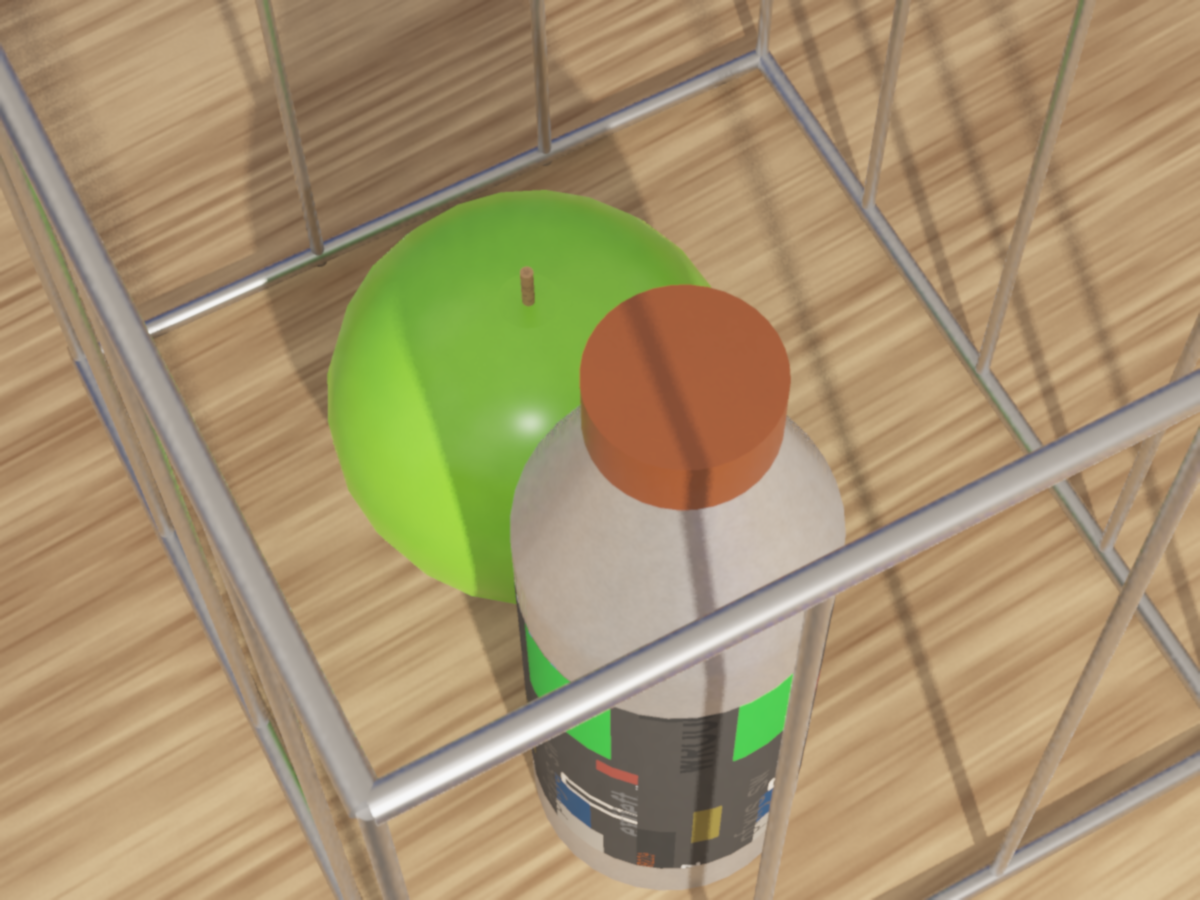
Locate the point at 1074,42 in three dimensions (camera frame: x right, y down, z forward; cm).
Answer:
(8.2, -7.0, 40.6)

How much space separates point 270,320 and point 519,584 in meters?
0.169

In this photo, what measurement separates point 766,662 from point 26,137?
5.60 inches

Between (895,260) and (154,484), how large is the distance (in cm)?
17.2

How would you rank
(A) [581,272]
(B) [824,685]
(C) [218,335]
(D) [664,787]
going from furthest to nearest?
(C) [218,335]
(B) [824,685]
(A) [581,272]
(D) [664,787]

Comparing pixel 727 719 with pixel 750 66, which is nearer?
pixel 727 719

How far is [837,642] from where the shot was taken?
0.490 m

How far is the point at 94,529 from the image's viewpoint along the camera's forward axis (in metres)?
0.503

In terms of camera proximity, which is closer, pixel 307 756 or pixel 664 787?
pixel 307 756

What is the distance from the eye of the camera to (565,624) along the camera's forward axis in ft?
1.199

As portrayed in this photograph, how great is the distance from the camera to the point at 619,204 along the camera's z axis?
1.768 ft

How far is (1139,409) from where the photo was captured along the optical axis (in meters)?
0.275

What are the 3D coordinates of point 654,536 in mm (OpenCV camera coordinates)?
(8, 13, 345)

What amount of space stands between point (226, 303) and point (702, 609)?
0.670ft

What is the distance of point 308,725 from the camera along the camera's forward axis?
259mm

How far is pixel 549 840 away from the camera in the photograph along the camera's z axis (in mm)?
471

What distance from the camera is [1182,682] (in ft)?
1.580
